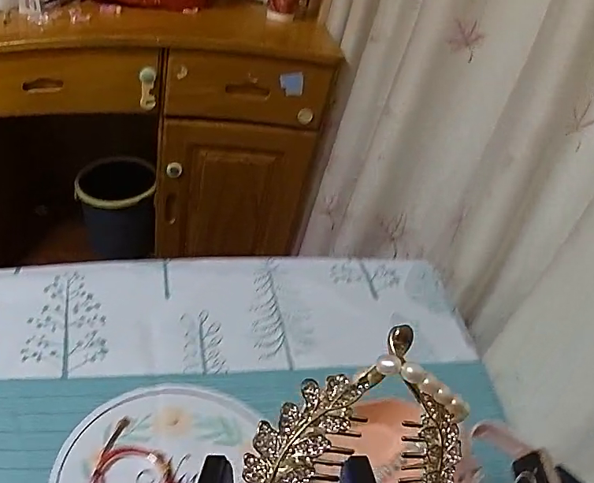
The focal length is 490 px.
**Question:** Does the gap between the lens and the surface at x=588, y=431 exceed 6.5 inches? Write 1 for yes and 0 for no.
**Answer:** 1

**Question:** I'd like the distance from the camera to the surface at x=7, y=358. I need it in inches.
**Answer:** ~14.9 inches

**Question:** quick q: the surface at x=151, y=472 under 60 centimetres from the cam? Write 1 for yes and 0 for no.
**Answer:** 1

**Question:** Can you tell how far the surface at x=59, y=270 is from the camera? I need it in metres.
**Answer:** ~0.468 metres

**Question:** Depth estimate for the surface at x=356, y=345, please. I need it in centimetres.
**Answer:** ~47.6 centimetres

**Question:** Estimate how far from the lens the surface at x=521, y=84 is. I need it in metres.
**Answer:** ~0.498 metres

